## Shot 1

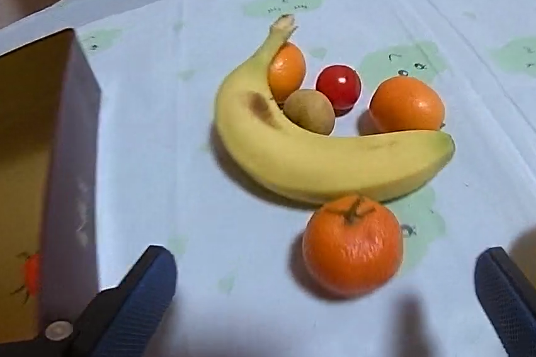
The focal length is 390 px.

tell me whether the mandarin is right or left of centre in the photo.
right

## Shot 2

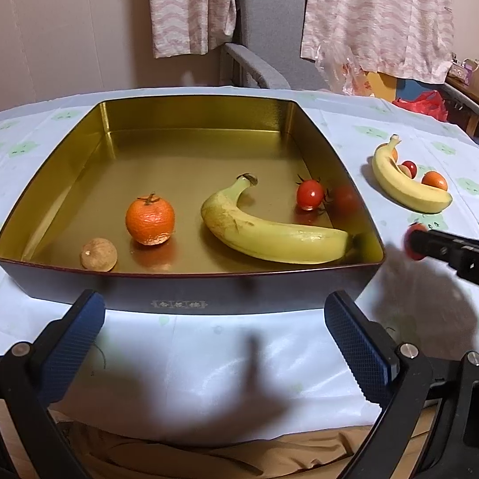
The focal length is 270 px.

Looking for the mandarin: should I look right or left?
left

